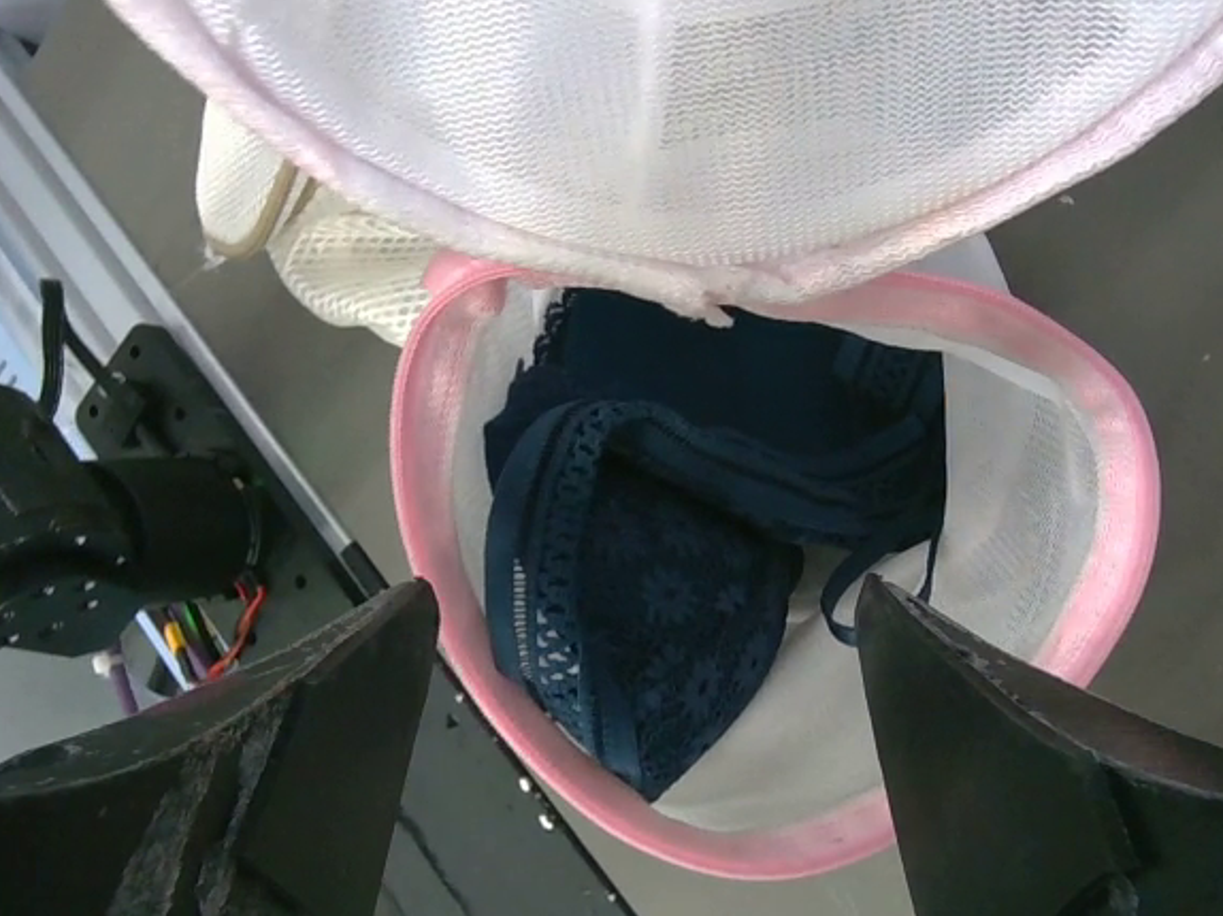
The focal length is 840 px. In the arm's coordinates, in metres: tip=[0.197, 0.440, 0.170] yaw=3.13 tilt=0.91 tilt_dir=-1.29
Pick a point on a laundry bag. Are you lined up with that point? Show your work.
Laundry bag: at (689, 137)
Going straight down, the gripper lands at: (803, 536)
Gap right in the image: about 0.019 m (measured parallel to the ground, though from here the point appears left of the landing spot)
Gap up in the image: about 0.066 m
Image right, in the arm's axes = (cos(yaw), sin(yaw)) = (cos(3.13), sin(3.13)) = (-1.000, 0.012)
Image up, in the arm's axes = (-sin(yaw), cos(yaw)) = (-0.012, -1.000)
Move = gap right * image right + gap up * image up = 0.019 * (-1.000, 0.012) + 0.066 * (-0.012, -1.000) = (-0.020, -0.066) m
Goal = tip + move = (0.197, 0.440) + (-0.020, -0.066) = (0.177, 0.374) m
Length of the move = sqrt((-0.020)^2 + (-0.066)^2) = 0.069 m
Lined up (within 0.02 m)? 0.069 >= 0.02, so no
